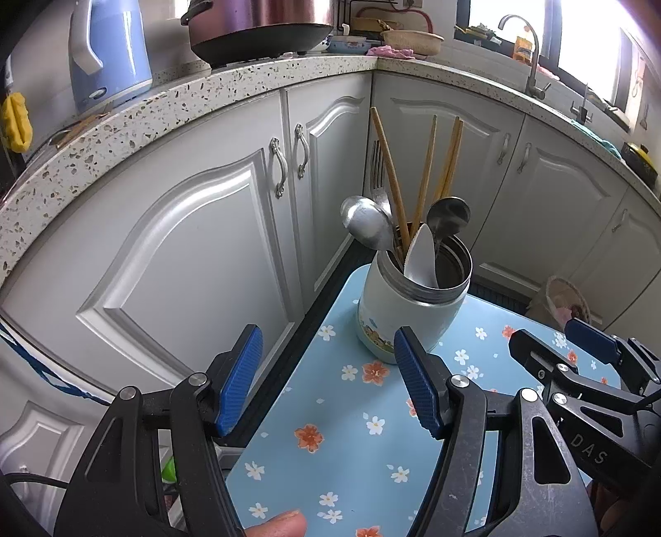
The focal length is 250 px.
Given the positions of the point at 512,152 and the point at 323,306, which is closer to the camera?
the point at 512,152

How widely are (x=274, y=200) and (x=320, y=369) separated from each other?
0.29 m

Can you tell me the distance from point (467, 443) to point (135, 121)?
10.60 inches

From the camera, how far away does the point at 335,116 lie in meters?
0.50

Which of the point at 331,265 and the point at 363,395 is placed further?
the point at 331,265

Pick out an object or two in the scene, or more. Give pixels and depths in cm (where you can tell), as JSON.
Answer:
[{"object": "fork", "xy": [377, 174]}, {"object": "white metal-rimmed holder jar", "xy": [407, 308], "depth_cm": 19.5}, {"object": "speckled counter", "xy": [165, 108], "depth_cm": 15.5}, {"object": "blue kettle", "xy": [110, 54]}, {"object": "white plastic spoon", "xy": [421, 257], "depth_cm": 19.8}, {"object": "blue flowered table", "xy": [342, 450], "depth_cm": 20.7}]

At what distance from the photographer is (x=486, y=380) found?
245 mm

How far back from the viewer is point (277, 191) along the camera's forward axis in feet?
1.35

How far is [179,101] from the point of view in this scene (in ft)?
0.54

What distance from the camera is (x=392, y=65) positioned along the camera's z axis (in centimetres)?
51.2

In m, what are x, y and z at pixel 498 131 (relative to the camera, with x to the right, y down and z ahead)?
(0.484, -0.390, 0.516)

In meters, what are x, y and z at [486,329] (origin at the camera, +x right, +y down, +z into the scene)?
(0.217, 0.080, 0.291)

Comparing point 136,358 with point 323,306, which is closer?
point 136,358

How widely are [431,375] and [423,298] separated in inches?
4.54

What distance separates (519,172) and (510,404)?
794mm

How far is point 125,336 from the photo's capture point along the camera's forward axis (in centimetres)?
22.3

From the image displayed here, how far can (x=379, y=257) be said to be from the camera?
212mm

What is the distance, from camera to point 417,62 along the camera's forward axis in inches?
18.86
